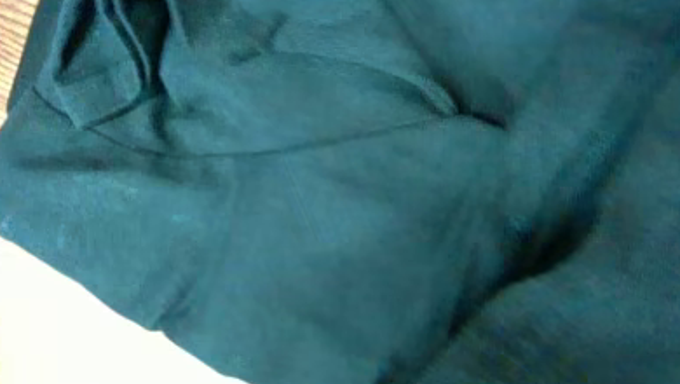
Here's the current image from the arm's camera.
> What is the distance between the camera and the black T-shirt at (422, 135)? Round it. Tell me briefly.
Roughly 16 cm from the viewpoint.
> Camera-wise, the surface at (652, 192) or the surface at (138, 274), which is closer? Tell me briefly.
The surface at (652, 192).
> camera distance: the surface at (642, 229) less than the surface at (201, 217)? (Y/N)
Y
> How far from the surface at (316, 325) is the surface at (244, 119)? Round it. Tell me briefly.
That's roughly 7 cm.
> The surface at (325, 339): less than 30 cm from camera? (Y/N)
Y
